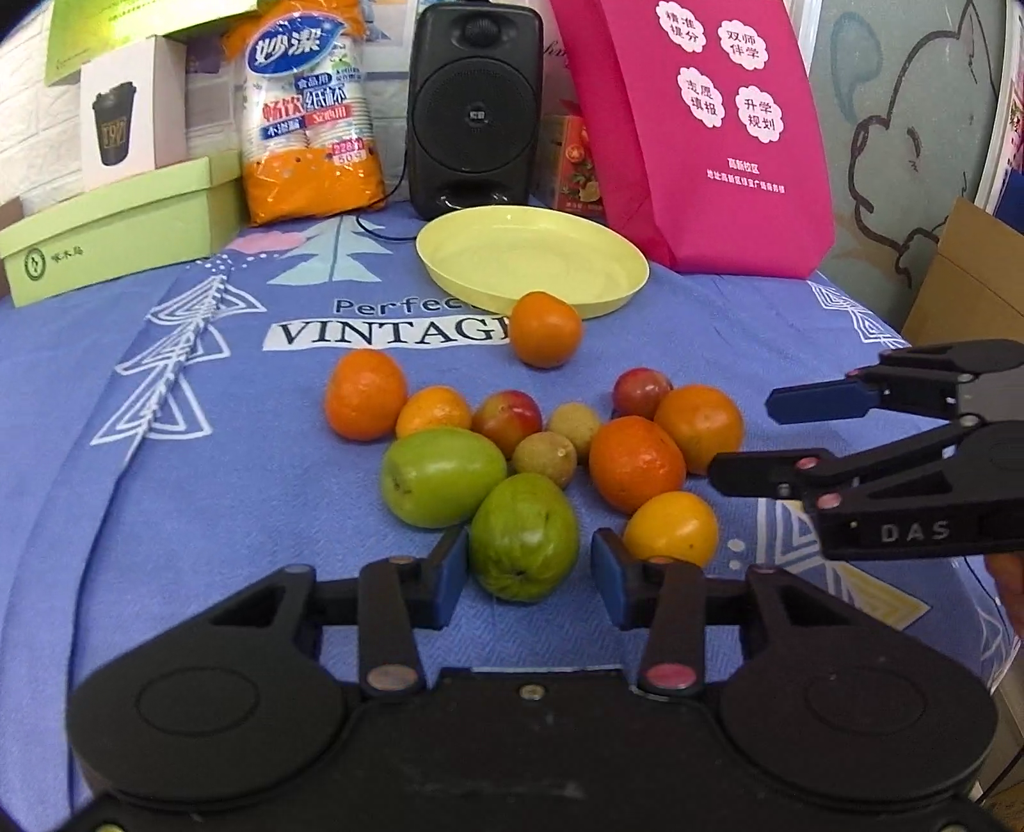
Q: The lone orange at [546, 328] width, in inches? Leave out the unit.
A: 1.7
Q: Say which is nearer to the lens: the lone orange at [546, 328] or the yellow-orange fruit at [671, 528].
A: yellow-orange fruit
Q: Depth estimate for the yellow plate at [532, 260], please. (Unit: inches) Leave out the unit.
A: 15.0
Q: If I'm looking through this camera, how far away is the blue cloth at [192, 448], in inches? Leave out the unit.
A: 7.3
